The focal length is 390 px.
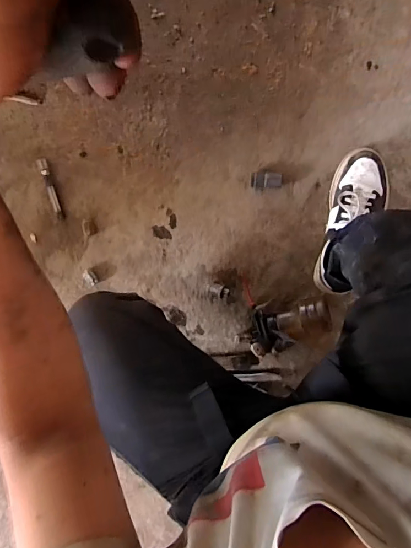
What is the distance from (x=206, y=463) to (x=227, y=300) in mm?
371

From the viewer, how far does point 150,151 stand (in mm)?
783

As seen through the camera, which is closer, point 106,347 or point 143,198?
point 106,347

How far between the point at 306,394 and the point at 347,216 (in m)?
0.329

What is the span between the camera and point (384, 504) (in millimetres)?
218

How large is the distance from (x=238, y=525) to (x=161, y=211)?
0.636 meters

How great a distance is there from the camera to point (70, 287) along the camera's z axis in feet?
2.779

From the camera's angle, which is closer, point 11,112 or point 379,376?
point 379,376

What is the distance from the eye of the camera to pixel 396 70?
2.378 feet

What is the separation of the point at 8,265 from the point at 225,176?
1.797ft

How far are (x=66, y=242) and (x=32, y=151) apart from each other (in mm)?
199

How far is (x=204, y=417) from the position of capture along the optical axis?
0.521 metres

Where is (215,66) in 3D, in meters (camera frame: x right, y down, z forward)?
(0.019, -0.402, 0.750)

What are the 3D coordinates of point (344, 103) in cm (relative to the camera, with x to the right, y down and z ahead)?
(26.6, -32.6, 74.0)

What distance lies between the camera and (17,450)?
304 millimetres

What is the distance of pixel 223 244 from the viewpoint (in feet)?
2.621

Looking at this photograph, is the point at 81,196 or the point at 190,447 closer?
the point at 190,447

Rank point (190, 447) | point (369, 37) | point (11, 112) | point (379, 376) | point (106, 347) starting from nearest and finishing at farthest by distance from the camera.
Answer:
point (379, 376) → point (190, 447) → point (106, 347) → point (369, 37) → point (11, 112)

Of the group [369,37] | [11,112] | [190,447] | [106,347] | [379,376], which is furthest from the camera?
[11,112]

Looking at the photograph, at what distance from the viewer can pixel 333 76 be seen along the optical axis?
2.405 feet

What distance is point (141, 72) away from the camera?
76.2 cm

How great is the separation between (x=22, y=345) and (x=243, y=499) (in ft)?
0.662

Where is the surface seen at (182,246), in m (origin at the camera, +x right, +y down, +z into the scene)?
(-0.048, -0.058, 0.809)
